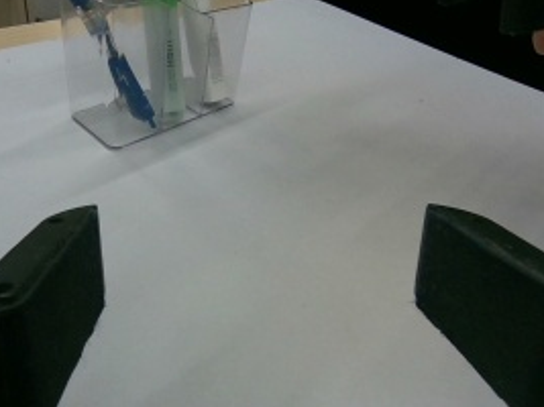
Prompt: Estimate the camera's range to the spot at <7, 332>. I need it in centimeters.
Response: approx. 6.0 cm

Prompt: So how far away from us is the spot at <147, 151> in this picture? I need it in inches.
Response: approx. 12.2 in

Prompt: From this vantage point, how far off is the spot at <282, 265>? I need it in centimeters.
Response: approx. 25.6 cm

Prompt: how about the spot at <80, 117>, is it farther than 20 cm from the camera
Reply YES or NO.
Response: YES

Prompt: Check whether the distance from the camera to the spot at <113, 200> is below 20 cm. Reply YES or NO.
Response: NO

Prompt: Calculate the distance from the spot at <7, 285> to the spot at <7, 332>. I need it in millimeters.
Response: approx. 8 mm

